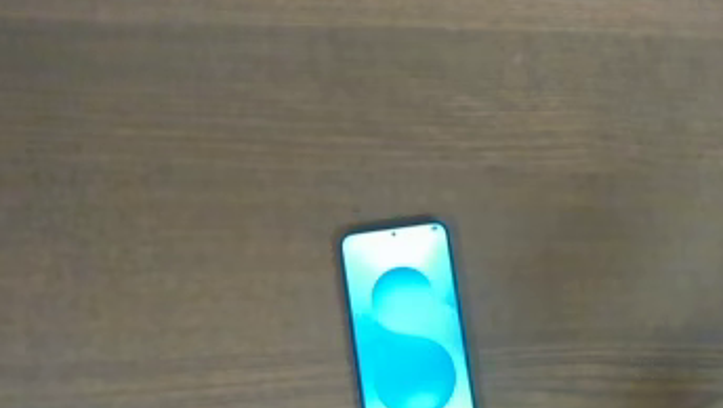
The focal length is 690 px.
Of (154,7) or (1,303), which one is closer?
(1,303)

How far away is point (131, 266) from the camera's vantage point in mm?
469

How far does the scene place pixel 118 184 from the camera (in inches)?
18.88

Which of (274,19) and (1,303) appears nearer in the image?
(1,303)

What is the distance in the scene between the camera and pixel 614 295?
47.4 centimetres

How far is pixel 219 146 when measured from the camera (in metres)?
0.487

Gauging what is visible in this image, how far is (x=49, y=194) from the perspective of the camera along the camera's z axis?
0.477 meters

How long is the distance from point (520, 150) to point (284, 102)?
172 millimetres

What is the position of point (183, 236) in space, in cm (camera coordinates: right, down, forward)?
(-11.8, 2.3, 47.4)

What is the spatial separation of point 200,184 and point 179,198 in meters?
0.017

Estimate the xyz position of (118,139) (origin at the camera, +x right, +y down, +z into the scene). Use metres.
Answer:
(-0.163, -0.042, 0.485)

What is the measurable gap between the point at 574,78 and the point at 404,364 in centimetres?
24.6

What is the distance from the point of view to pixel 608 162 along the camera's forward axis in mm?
494

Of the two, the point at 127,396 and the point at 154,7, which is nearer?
the point at 127,396

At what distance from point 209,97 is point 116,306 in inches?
6.07

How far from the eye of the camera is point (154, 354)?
0.458 m

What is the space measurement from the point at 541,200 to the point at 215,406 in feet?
0.873

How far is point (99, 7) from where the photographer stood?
50.3 centimetres

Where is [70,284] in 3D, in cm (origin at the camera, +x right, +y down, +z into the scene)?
(-18.9, 5.4, 46.6)

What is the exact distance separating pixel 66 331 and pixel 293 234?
0.522 feet

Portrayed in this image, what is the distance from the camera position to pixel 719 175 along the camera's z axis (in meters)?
0.495
